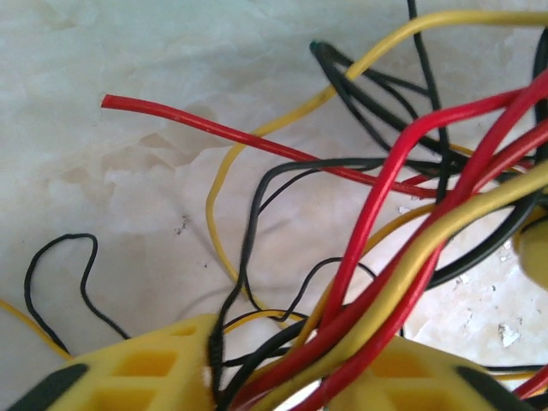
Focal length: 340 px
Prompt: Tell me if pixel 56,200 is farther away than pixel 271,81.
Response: nope

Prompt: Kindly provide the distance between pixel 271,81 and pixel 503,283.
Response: About 18.8 cm.

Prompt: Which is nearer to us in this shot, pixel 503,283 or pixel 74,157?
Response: It's pixel 74,157.

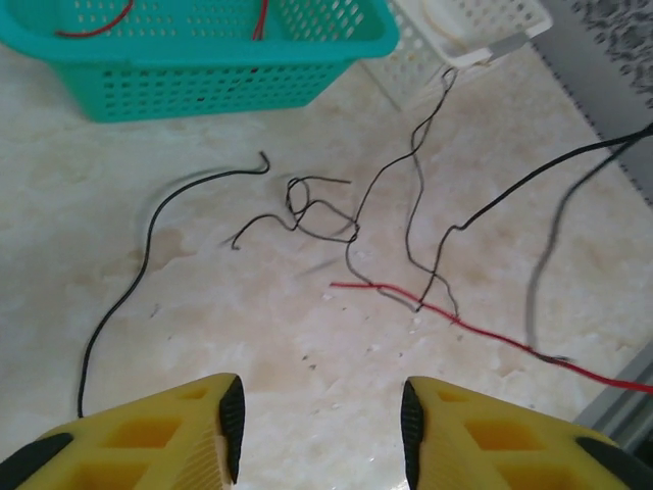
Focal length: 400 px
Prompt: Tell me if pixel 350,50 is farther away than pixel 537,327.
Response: nope

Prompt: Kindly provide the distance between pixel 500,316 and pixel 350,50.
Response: About 26.5 cm.

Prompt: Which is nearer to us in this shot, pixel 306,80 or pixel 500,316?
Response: It's pixel 306,80.

